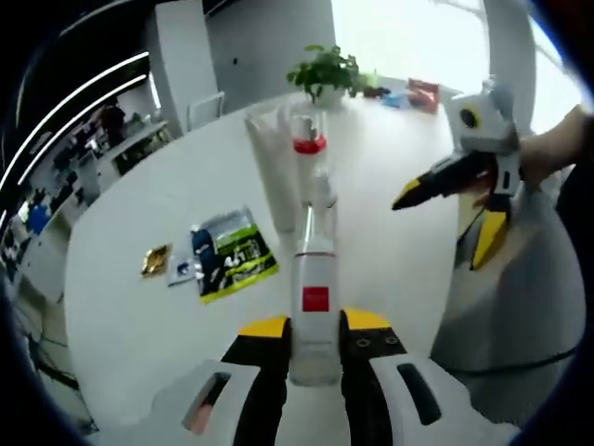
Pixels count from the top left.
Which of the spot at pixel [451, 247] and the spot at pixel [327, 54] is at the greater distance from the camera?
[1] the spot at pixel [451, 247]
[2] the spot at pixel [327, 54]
[2] the spot at pixel [327, 54]
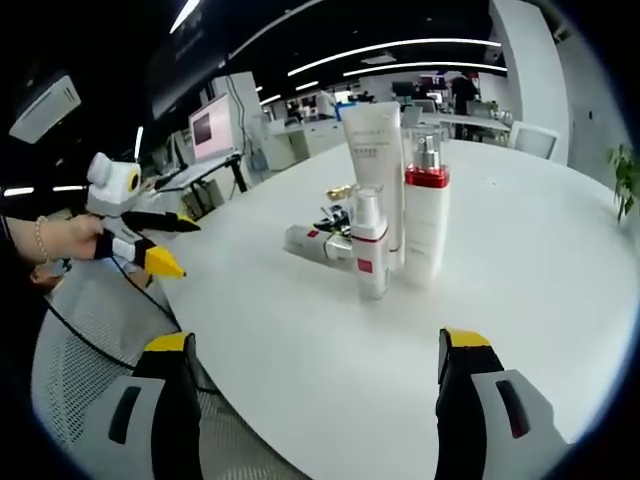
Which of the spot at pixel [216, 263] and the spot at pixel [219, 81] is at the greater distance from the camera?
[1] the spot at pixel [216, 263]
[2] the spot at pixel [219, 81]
[2] the spot at pixel [219, 81]
